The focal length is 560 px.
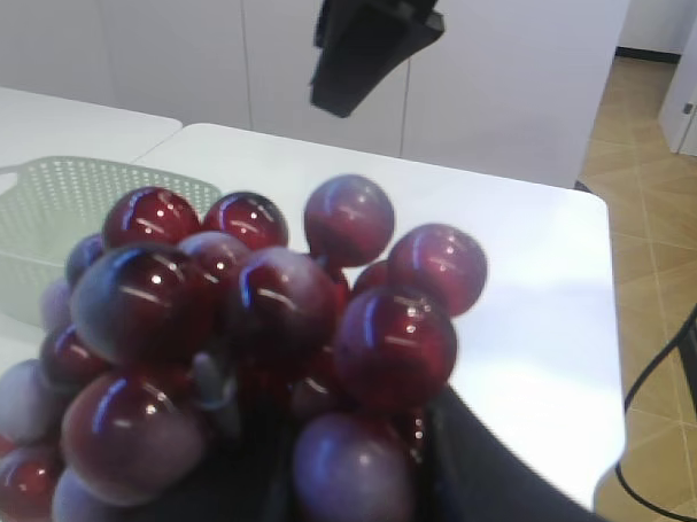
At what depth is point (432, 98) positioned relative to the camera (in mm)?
1137

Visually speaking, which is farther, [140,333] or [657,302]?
[657,302]

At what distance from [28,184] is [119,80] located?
95.0 cm

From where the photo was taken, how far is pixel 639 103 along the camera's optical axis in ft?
9.468

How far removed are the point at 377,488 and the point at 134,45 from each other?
141.5cm

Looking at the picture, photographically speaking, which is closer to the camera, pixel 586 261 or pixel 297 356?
pixel 297 356

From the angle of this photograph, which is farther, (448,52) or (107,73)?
(107,73)

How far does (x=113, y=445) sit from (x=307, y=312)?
35 mm

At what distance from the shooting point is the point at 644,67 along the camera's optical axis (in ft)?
10.973

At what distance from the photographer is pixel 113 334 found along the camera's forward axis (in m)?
0.090

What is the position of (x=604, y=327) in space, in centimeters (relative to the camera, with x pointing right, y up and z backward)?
(22.6, -5.9, -50.4)

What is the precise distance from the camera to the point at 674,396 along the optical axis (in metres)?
1.319

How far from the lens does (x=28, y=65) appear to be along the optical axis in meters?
1.080

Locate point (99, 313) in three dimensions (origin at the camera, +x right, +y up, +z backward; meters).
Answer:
(-0.039, -0.008, -0.090)

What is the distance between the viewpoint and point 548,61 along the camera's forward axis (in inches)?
41.08

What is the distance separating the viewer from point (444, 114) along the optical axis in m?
1.149

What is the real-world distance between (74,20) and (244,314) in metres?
1.330
